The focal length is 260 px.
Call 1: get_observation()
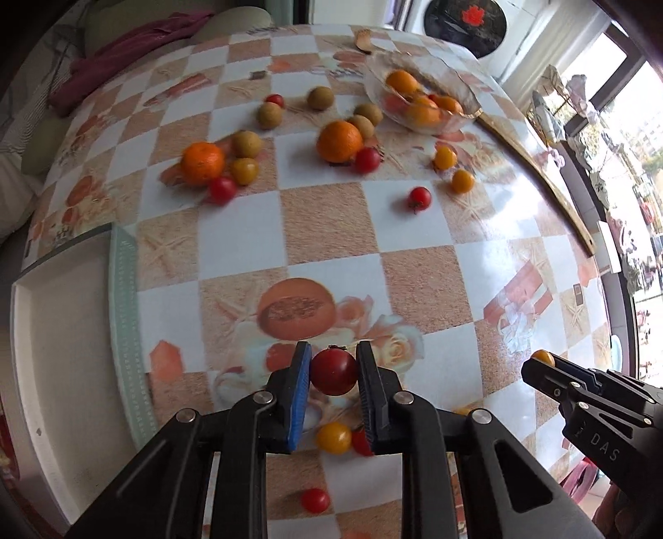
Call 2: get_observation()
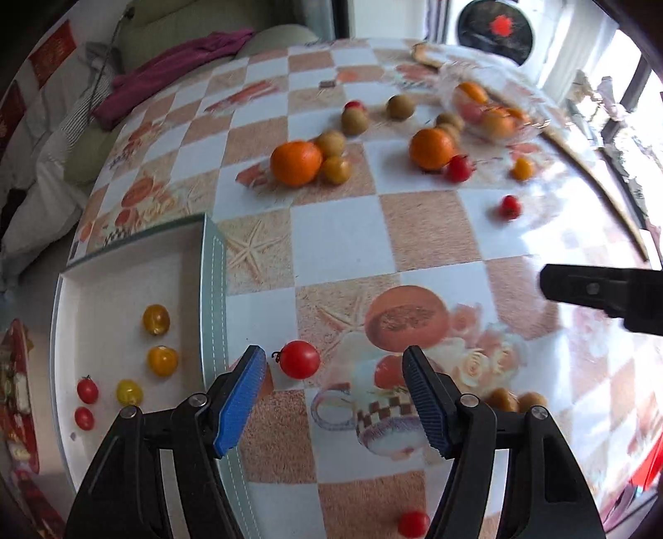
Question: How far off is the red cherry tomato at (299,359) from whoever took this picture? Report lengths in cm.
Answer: 13.0 cm

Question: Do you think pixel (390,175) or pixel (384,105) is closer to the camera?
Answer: pixel (390,175)

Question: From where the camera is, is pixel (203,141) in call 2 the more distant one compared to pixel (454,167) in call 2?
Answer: yep

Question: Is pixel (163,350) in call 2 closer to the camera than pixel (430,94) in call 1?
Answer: yep

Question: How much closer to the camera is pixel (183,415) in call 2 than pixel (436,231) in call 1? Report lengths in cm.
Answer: 12.9 cm

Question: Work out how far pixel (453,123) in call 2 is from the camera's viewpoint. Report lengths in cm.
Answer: 18.2 cm

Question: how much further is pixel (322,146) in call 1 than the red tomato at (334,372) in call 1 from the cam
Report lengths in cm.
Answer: 7.6 cm

